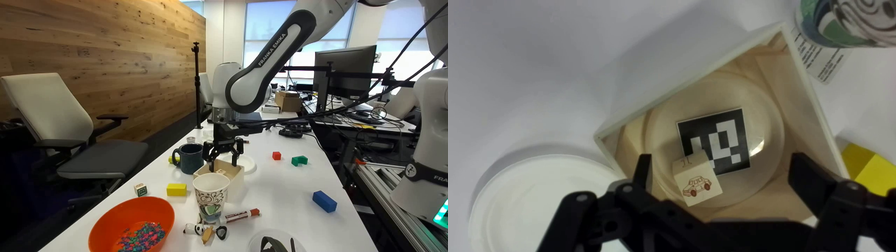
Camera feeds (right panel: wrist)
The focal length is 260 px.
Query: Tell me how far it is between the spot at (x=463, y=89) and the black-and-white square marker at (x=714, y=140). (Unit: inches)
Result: About 7.7 in.
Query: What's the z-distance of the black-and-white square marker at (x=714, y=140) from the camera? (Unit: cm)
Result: That's 21.0 cm.
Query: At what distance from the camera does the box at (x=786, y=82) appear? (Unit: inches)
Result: 7.2 in, roughly.
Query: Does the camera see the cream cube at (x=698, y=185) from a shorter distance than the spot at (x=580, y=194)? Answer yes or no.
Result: no
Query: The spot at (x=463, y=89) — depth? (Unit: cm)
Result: The spot at (x=463, y=89) sits about 19.2 cm away.
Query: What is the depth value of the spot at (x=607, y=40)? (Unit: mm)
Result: 191 mm, roughly.
